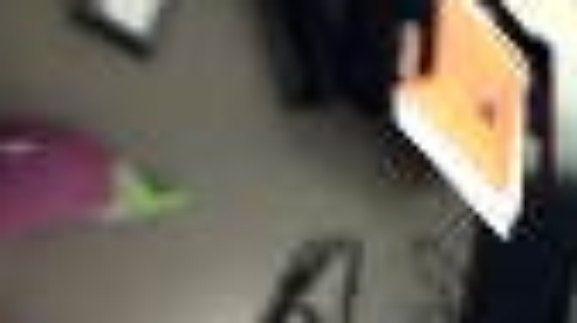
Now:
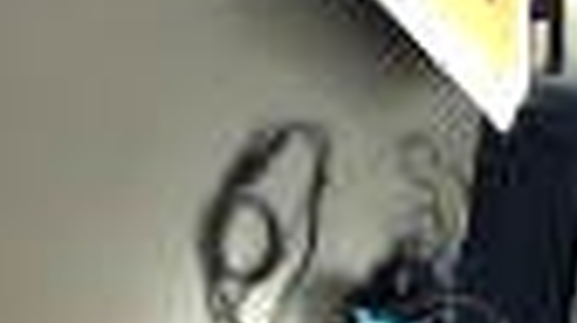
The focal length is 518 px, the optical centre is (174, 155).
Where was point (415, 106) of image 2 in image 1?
[425, 213]
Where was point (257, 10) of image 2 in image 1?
[307, 141]
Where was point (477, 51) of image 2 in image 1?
[482, 172]
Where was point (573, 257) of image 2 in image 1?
out of view
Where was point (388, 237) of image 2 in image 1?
out of view
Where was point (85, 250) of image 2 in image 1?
out of view
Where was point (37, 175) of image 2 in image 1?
[130, 293]
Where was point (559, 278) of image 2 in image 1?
out of view
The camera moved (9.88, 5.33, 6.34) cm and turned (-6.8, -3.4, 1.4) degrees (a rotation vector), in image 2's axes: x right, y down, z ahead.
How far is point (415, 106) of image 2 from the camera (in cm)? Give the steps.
Same point in image 1: (425, 213)
Lens distortion: too large to triangulate
Depth ≈ 60.1 cm
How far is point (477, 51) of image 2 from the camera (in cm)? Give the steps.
Same point in image 1: (482, 172)
Lens distortion: too large to triangulate
Depth ≈ 50.0 cm
